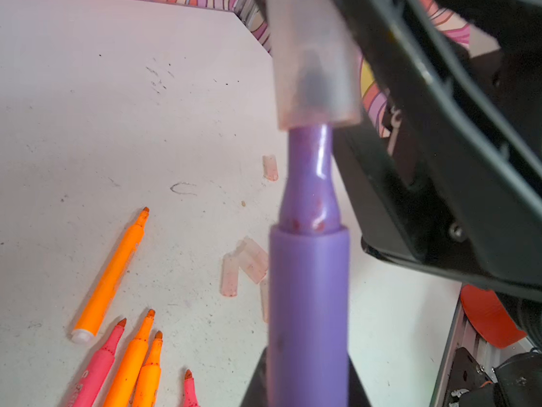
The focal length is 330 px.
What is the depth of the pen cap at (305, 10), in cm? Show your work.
Real span ≈ 1.3 cm
Opposite edges: (266, 15), (336, 7)
Apparent span = √((336 − 266)² + (15 − 7)²) = 70 px
Distance from the camera = focal length × real span ÷ apparent span = 330 × 1.3 ÷ 70 = 6.1 cm
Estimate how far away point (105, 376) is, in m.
0.232
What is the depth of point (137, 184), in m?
0.345
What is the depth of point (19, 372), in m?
0.216
